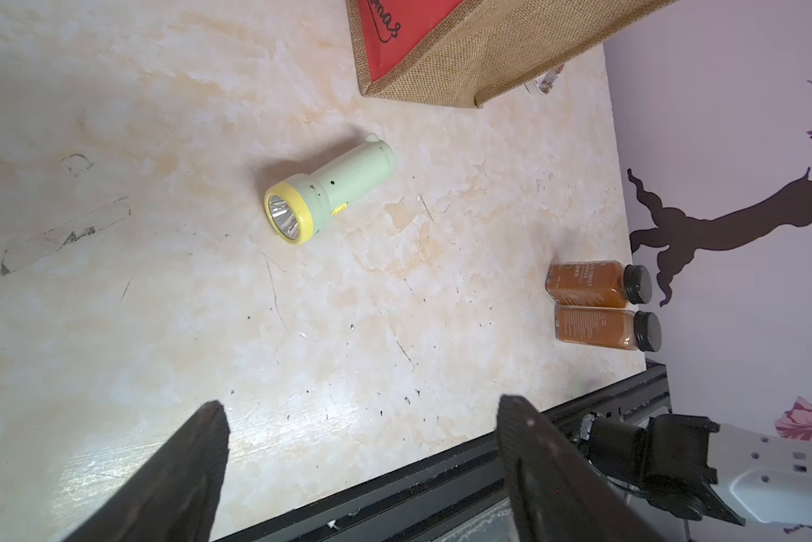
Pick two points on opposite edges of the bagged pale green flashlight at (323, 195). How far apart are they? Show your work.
Physical size ≈ 11.7 cm
Edges: (271, 223), (393, 159)
Size in the image = √((393 - 271)² + (223 - 159)²) = 138 px
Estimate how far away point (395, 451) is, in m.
0.324
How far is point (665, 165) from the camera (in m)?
0.715
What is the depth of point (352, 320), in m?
0.316
